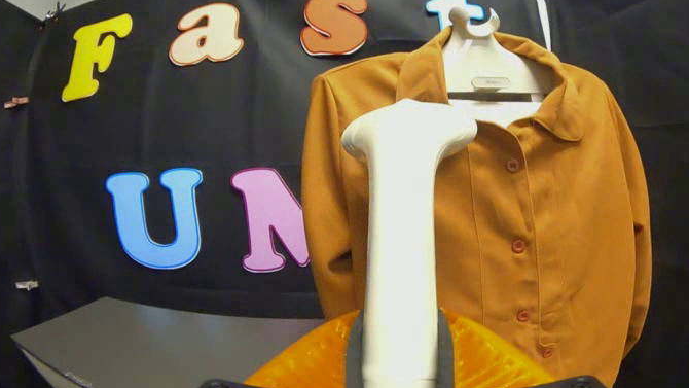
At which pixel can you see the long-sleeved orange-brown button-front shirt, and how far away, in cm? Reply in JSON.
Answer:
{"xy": [550, 214], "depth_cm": 32.2}

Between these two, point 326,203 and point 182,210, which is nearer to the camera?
point 326,203

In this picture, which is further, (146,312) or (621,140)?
(146,312)

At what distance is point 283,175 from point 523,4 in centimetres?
113.0

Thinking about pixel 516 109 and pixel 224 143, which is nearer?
pixel 516 109

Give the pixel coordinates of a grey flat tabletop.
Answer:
[149, 358]

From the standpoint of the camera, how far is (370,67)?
14.20 inches

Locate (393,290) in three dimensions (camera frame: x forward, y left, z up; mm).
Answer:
(121, -17, -42)

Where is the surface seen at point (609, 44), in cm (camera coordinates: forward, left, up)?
(66.8, -76.6, 50.0)

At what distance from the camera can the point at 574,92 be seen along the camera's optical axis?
324mm

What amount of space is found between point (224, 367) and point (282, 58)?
0.875 metres

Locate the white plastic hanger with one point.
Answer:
(480, 60)

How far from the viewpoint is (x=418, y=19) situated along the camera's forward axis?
91.0 centimetres

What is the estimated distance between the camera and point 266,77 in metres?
0.885

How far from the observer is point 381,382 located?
96 mm

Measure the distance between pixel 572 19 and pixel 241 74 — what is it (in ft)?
3.705

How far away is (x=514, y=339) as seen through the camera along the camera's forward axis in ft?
1.024

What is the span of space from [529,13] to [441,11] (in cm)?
38.9

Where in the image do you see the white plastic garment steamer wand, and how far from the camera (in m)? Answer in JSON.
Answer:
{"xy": [400, 245], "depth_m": 0.132}

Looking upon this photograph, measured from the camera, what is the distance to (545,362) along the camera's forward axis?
304 mm

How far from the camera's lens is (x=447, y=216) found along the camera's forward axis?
0.331 m
